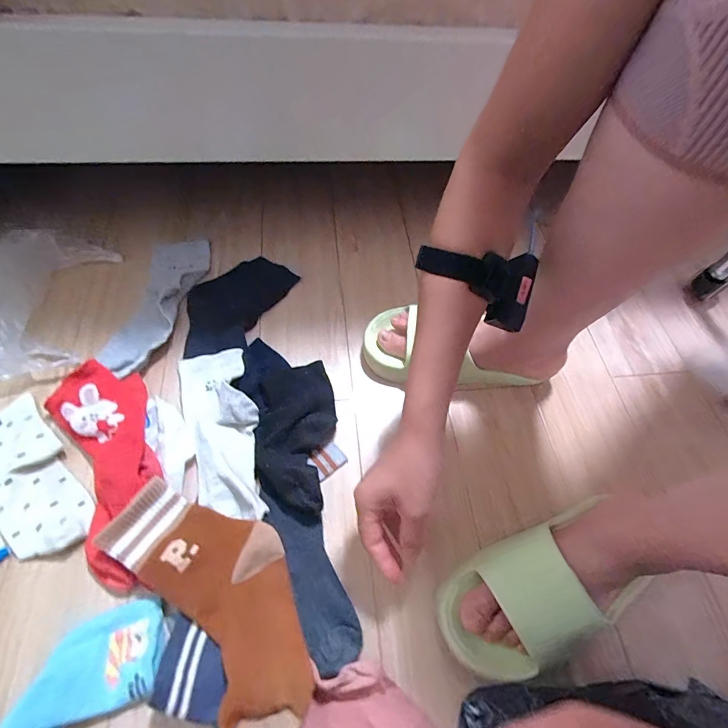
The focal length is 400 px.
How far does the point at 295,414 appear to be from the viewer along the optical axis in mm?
498

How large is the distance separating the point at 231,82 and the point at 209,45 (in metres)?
0.034

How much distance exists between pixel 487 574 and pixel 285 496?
0.224 metres

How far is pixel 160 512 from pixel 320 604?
187 millimetres

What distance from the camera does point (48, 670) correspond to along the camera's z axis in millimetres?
344

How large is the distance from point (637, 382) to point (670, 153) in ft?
1.408

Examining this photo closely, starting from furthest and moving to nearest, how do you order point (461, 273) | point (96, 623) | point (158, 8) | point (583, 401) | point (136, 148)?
point (583, 401) → point (136, 148) → point (158, 8) → point (96, 623) → point (461, 273)

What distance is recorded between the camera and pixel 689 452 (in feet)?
1.908

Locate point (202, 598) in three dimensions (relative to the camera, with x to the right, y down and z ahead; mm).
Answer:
(-153, 223, 380)

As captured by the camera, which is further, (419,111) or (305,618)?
(419,111)

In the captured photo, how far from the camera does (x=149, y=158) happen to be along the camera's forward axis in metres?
0.495

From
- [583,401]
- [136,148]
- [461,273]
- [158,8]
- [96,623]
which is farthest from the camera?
[583,401]

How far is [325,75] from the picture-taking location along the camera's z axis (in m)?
0.428

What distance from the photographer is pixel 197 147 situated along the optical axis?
0.490 meters

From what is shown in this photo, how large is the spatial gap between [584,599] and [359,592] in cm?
21.8

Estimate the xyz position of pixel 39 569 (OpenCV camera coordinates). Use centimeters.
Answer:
(-32.8, 20.8, 40.5)

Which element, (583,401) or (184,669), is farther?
(583,401)

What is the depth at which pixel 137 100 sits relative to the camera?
44.4 cm

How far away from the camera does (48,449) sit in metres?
0.451

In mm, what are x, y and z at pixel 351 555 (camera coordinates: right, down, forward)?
(-14, 208, 435)

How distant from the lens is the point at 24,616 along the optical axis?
38.7 cm

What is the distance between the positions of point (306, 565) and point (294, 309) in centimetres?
34.5
